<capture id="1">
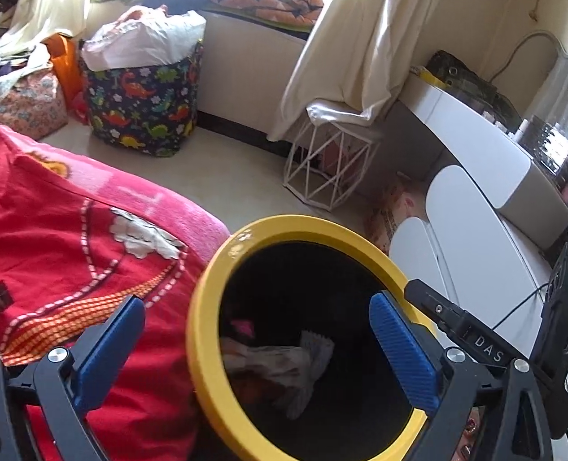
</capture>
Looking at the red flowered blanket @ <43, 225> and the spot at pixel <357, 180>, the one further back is the spot at pixel <357, 180>.
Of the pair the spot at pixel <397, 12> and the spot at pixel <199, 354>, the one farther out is the spot at pixel <397, 12>.
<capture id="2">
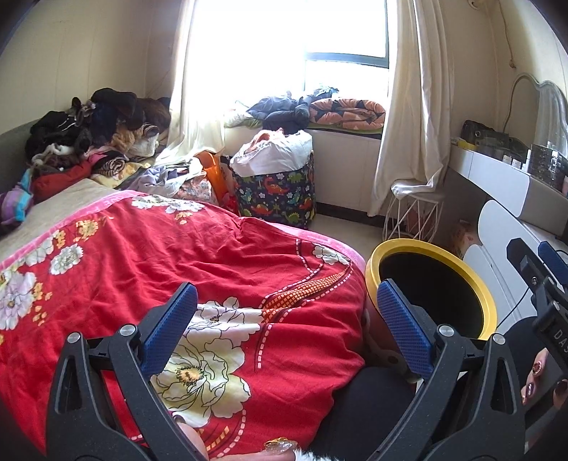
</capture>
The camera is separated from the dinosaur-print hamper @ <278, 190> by 48.6 in.
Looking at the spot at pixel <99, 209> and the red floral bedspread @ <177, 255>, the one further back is the spot at pixel <99, 209>.
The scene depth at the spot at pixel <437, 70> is 29.7 in.
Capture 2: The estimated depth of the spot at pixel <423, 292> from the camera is 16.0 in.
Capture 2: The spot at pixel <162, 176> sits 48.9 in from the camera.
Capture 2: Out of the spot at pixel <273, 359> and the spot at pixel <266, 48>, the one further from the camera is the spot at pixel <266, 48>.
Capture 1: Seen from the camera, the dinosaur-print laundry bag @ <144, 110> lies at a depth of 35.0 in.
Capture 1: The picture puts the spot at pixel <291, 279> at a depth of 12.4 in.
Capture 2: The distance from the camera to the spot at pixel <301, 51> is 67.0 in.
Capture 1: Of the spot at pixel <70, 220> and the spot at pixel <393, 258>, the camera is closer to the spot at pixel <70, 220>.
